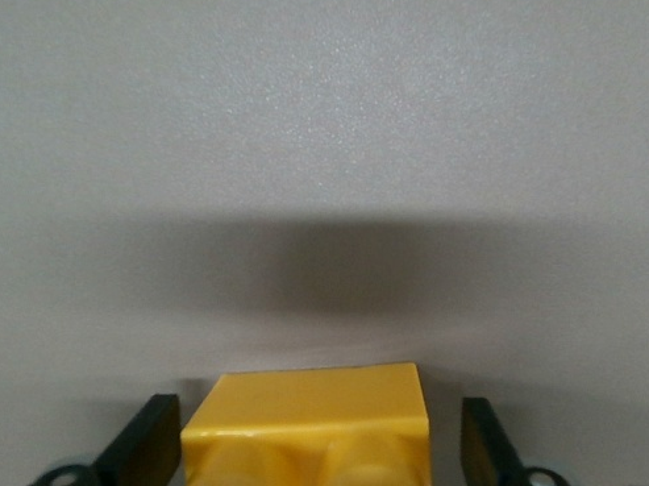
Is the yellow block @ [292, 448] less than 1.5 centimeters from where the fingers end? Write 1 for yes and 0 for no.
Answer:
0
